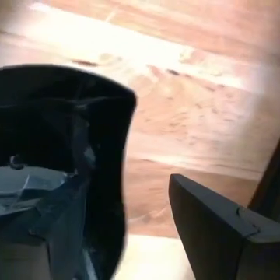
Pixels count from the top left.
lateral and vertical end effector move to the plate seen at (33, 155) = left: 1.7 inches, up: 0.4 inches
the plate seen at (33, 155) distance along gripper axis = 0.3 inches
